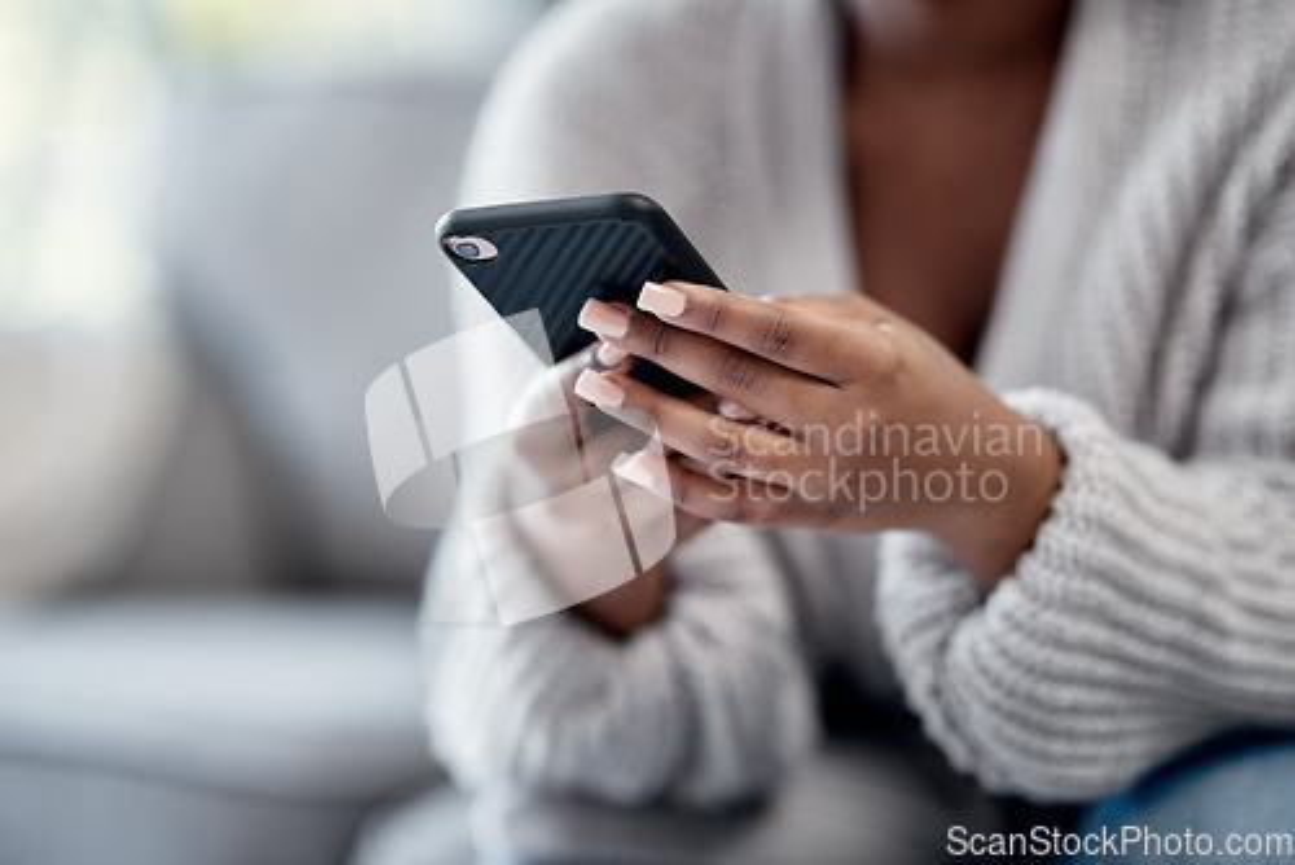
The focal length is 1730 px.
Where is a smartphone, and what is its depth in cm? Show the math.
Position in the image: (573, 262)
Opposite edges: (439, 242), (723, 286)
Span in pixels = sqrt((723 - 439)^2 + (286 - 242)^2) = 287 px
Actual span ≈ 9.8 cm
Distance from the camera = focal length * actual span / span in pixels = 1730 * 9.8 / 287 = 59.1 cm
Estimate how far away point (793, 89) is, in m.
0.78
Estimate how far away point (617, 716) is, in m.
0.82
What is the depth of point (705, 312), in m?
0.58
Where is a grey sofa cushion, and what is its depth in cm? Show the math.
Position in the image: (312, 283)
Opposite edges: (312, 86), (317, 578)
Span in pixels = sqrt((317 - 312)^2 + (578 - 86)^2) = 492 px
Actual span ≈ 38.6 cm
Distance from the camera = focal length * actual span / span in pixels = 1730 * 38.6 / 492 = 135.7 cm
